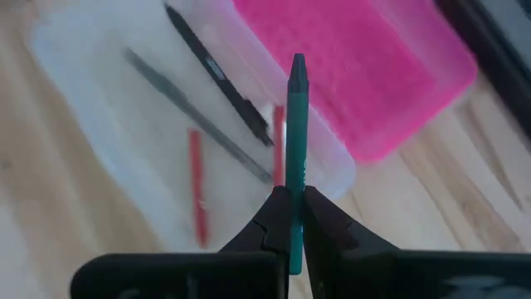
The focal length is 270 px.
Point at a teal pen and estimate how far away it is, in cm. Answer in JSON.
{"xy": [297, 82], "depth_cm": 9.5}
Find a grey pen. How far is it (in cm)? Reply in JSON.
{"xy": [159, 81], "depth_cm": 21.9}
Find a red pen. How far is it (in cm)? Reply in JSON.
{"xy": [194, 135], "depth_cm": 21.5}
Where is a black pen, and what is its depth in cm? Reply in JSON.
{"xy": [250, 115], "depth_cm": 21.4}
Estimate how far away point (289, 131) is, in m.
0.100
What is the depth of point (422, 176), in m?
0.229
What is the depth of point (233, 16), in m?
0.201
